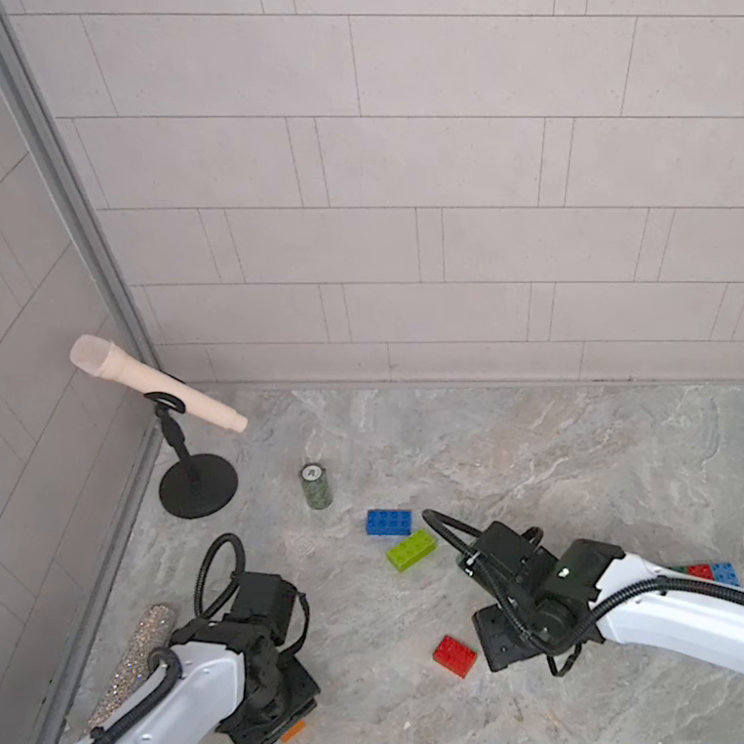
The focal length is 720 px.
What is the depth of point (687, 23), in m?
0.82
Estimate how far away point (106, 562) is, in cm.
103.2
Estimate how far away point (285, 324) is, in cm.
115.2
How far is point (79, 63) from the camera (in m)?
0.85
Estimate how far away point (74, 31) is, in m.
0.82
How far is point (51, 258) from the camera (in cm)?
94.8
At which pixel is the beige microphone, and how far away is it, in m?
(100, 356), 0.843 m
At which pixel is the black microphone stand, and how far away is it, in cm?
(198, 487), 105.7 cm
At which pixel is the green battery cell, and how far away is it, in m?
(314, 478), 1.011 m
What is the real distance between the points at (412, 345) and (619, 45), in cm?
53.5
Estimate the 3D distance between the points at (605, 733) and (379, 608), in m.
0.32
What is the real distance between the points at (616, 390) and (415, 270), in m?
0.39
